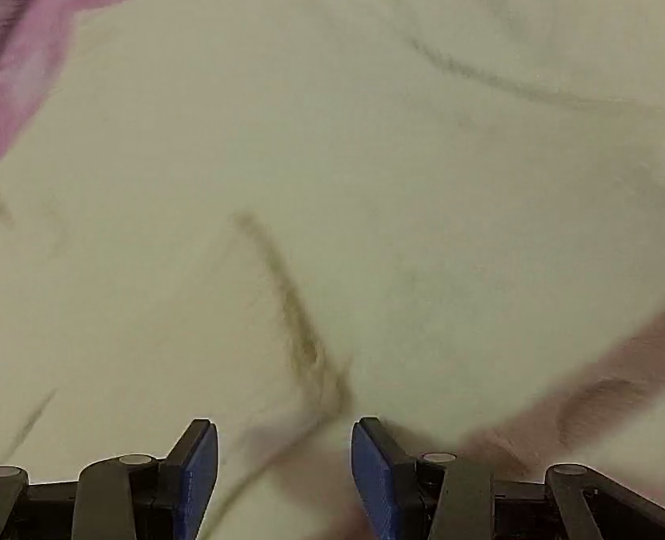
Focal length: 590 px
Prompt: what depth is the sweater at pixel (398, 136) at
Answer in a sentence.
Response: Relative to the camera, the sweater at pixel (398, 136) sits at a depth of 18.1 centimeters.

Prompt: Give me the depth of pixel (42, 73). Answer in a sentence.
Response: The range from the camera to pixel (42, 73) is 32.6 centimeters.

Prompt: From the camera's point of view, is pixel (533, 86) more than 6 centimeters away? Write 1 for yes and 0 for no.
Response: 1

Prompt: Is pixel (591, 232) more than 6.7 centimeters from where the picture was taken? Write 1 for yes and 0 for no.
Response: 1

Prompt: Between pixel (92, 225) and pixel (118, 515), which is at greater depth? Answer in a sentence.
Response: Of pixel (92, 225) and pixel (118, 515), the one with the larger depth is pixel (92, 225).

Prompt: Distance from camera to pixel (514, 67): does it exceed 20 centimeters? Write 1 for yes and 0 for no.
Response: 0

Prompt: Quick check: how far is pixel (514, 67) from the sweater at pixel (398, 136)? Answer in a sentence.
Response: The estimated distance from the sweater at pixel (398, 136) to pixel (514, 67) is 4.3 centimeters.

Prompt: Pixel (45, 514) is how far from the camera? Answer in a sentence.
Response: The camera's distance to pixel (45, 514) comes out to 8.0 centimeters.

